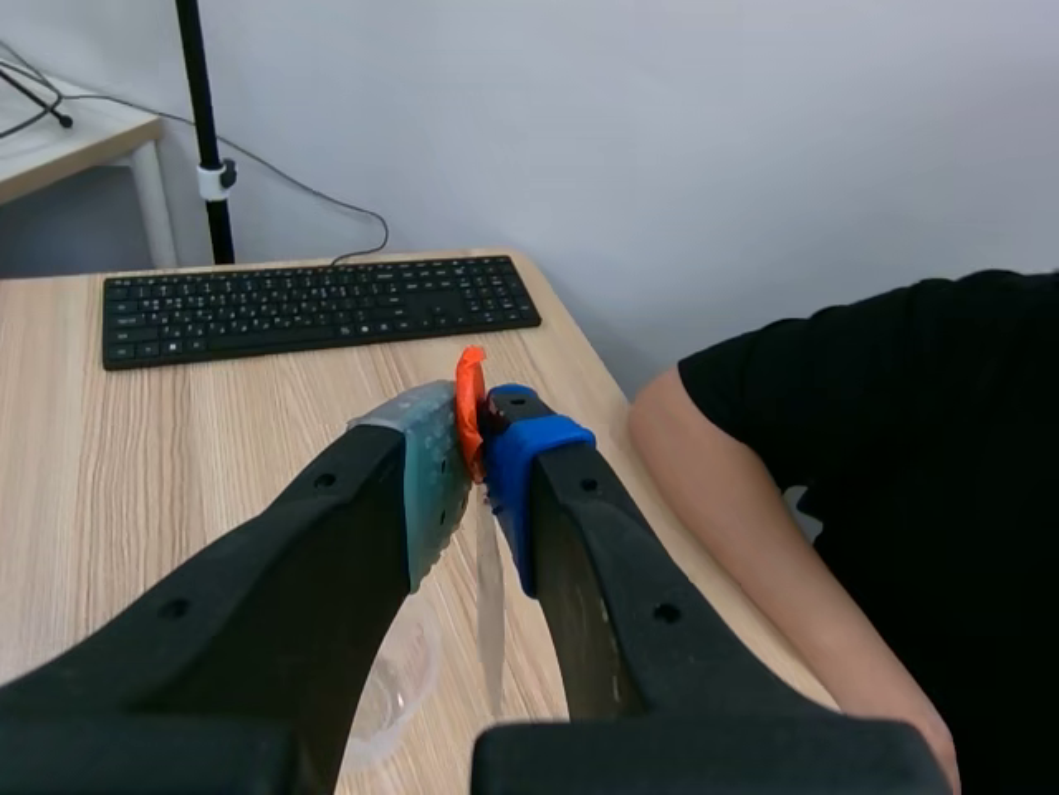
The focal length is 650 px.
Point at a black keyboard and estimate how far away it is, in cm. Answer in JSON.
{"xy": [237, 313], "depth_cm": 61.2}
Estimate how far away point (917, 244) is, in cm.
64.3
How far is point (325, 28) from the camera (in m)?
0.716
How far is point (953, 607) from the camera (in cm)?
46.6
